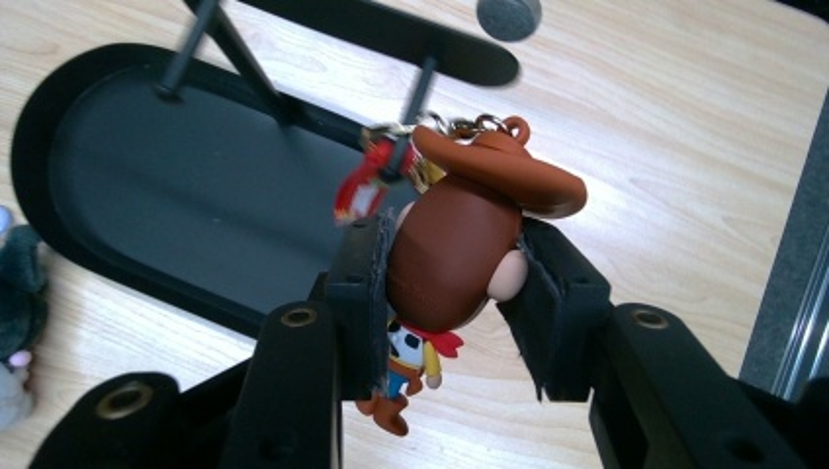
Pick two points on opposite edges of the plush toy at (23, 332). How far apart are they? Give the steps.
Physical span ≈ 12.4 cm
Opposite edges: (23, 225), (23, 417)
Span in the image = 417 − 225 = 192 px
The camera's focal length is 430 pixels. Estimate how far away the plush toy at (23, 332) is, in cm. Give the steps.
Distance from the camera = focal length × physical span ÷ span in the image = 430 × 12.4 ÷ 192 = 27.8 cm
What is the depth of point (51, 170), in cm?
29.7
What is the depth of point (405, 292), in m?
0.091
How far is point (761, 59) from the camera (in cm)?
32.7
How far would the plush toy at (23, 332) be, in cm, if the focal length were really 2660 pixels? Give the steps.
Distance from the camera = focal length × physical span ÷ span in the image = 2660 × 12.4 ÷ 192 = 171.8 cm
